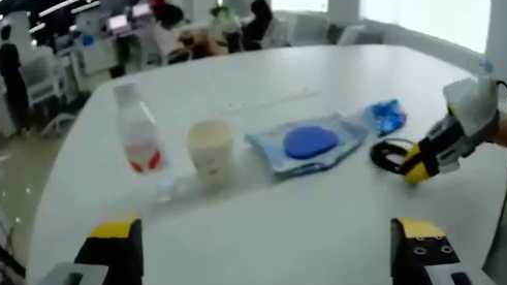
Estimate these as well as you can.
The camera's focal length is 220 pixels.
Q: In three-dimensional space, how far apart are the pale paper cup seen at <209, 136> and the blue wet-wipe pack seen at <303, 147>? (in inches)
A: Best guess: 6.4in.
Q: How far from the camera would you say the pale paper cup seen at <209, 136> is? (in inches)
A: Somewhere near 11.8in.
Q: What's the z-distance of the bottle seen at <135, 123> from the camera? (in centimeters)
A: About 21.8cm.
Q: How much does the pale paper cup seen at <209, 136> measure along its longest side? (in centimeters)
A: around 9.9cm
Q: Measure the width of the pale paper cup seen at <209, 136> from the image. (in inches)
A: roughly 2.2in
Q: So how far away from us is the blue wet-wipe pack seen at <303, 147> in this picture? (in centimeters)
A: It's 37.3cm away.
